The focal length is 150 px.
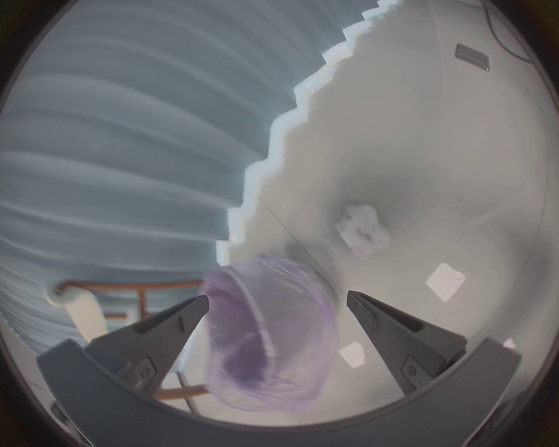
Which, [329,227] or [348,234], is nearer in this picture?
[348,234]

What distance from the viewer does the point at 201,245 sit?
666 mm

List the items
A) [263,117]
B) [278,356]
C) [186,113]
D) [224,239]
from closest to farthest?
1. [278,356]
2. [186,113]
3. [263,117]
4. [224,239]

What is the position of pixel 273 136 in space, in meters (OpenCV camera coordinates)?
(-0.022, -0.323, 0.519)

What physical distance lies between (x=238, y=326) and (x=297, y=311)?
0.158 meters

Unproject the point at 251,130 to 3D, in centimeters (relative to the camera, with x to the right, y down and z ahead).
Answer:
(-9.3, -29.8, 44.1)

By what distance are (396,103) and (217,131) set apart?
472 mm

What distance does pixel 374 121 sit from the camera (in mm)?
276

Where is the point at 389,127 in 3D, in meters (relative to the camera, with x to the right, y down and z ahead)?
(0.242, -0.209, 0.252)

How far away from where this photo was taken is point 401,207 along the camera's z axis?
0.240 metres

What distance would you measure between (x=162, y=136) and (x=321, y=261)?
1.884ft

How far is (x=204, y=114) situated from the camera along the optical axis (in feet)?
1.060

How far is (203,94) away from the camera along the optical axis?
0.305 m

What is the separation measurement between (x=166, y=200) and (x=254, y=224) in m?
0.345

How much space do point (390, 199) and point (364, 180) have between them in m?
0.071

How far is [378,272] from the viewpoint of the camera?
26.1 centimetres

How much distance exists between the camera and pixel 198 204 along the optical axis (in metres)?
0.547

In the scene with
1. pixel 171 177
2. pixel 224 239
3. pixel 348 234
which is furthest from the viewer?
pixel 224 239

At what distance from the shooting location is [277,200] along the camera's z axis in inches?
19.71

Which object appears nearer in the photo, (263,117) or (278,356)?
(278,356)

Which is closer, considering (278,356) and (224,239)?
(278,356)

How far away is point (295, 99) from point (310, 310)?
579mm

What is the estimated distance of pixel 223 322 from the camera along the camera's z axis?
0.254 metres
